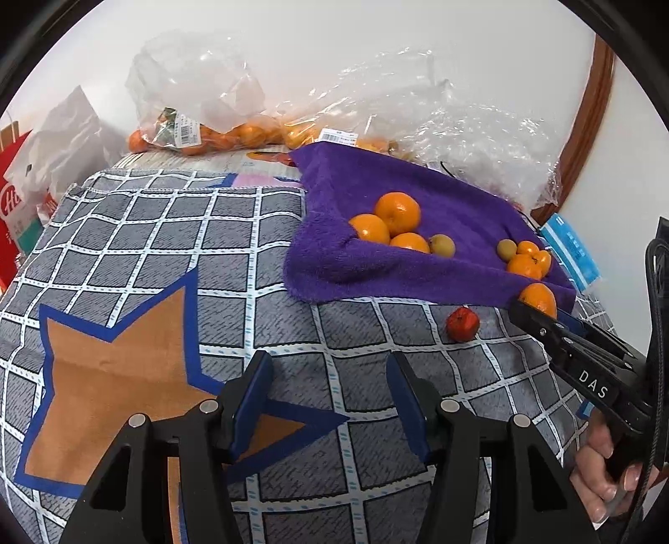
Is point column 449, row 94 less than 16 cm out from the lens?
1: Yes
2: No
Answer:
2
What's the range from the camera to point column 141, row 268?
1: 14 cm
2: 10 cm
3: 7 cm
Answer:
1
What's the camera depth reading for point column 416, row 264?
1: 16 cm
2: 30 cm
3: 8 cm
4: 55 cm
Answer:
1
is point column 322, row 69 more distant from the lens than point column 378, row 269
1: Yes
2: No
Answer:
1
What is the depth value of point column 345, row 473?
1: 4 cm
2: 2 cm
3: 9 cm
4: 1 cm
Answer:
3
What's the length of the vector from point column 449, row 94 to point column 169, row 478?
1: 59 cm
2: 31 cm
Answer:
1
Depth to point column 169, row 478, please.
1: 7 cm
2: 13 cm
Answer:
1
